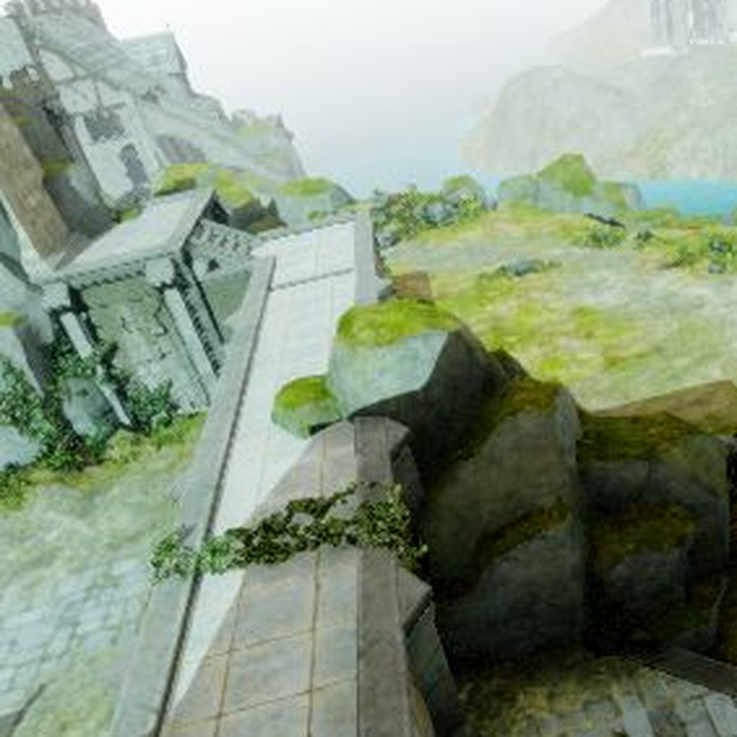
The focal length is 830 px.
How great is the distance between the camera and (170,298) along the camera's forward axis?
30.9 meters

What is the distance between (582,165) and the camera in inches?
1749

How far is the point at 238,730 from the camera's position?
1155 cm

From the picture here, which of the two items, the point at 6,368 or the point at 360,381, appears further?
the point at 6,368

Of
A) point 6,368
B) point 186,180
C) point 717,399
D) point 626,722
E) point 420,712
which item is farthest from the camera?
point 186,180

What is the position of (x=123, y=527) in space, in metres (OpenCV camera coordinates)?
(-7.14, 5.00, 27.22)

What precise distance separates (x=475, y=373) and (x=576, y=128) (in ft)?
213

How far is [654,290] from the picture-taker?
32124mm

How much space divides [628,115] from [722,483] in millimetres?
65184

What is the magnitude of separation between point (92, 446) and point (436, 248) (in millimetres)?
19593

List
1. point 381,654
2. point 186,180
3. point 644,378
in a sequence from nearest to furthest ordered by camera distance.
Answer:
point 381,654 < point 644,378 < point 186,180

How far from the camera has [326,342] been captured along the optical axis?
23.4 meters

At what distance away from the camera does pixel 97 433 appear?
31.3 meters

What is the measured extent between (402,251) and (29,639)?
26.8 meters

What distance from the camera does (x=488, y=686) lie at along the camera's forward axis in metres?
16.9

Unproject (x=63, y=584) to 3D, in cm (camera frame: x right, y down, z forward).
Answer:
(-830, 626, 2540)

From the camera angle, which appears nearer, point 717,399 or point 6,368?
point 717,399

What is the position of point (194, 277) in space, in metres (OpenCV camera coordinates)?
(-5.58, -2.96, 31.12)

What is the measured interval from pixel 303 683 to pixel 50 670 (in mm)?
12438

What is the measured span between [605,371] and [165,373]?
52.0ft

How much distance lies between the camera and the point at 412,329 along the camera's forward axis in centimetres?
1797

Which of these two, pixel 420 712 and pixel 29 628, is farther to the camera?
pixel 29 628

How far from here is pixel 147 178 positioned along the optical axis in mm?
74627
